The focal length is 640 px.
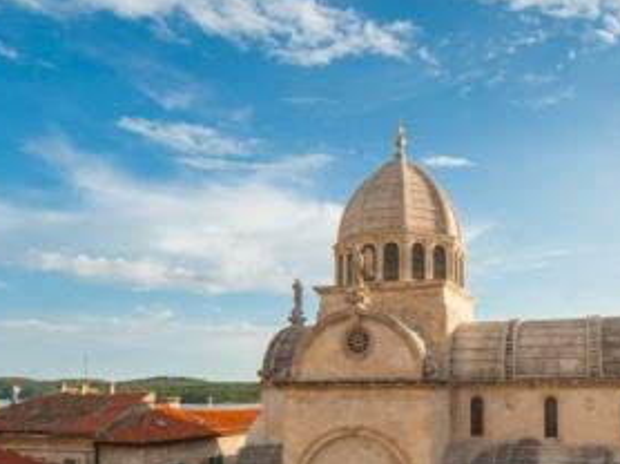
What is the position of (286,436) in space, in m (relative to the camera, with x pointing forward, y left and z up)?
(26.78, 0.98, -8.76)

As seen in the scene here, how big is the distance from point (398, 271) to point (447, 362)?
525cm

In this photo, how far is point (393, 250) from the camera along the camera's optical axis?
101 ft

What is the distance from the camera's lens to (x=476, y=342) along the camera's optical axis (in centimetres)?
2762

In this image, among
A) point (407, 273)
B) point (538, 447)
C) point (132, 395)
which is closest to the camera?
point (538, 447)

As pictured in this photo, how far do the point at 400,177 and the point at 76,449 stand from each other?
2091 centimetres

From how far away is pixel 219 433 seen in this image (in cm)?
3623

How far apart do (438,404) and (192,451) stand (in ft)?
50.2

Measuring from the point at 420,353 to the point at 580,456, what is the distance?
24.7 feet

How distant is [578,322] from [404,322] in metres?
7.74

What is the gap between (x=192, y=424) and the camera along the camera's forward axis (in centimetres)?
3557

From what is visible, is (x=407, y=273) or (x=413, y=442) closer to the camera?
(x=413, y=442)

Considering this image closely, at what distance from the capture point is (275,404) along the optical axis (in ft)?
101

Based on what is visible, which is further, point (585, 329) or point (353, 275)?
point (353, 275)

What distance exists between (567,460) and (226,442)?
819 inches

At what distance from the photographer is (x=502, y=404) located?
25608mm

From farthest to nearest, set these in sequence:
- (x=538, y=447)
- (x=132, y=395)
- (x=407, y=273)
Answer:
(x=132, y=395)
(x=407, y=273)
(x=538, y=447)

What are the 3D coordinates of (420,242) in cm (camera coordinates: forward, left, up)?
(3076, -537, -57)

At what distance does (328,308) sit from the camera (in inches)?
1231

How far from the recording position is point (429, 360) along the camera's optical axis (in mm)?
25522

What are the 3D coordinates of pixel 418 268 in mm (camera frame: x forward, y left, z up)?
(30717, -5278, -1850)

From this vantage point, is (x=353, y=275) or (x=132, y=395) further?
(x=132, y=395)

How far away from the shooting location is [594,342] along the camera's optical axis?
83.3 ft
